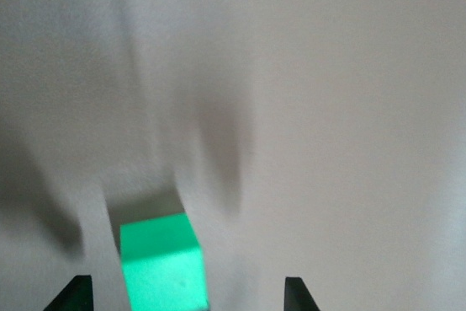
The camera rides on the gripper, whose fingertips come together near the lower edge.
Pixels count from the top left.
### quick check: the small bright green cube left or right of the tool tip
Left

